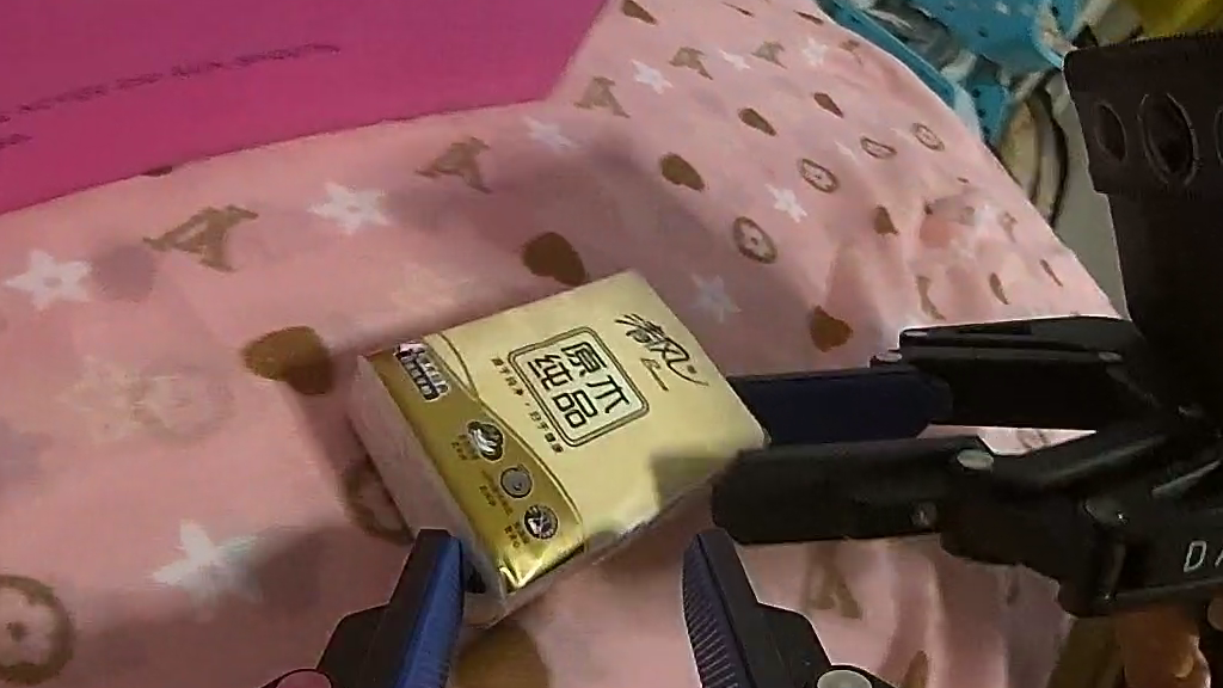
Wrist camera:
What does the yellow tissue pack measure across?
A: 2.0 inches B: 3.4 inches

A

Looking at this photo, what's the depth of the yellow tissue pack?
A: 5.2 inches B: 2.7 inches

A

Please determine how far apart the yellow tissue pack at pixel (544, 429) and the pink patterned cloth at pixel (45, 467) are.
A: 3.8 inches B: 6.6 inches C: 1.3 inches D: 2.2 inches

A

